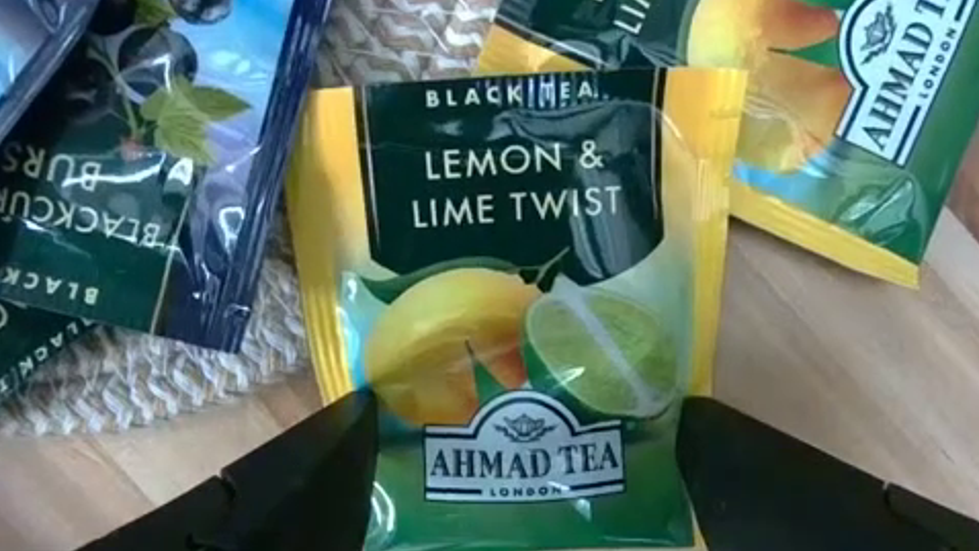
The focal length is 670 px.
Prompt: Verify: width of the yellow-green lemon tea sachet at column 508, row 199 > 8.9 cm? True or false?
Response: false

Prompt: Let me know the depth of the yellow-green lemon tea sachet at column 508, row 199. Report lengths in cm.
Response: Looks like 9.4 cm.

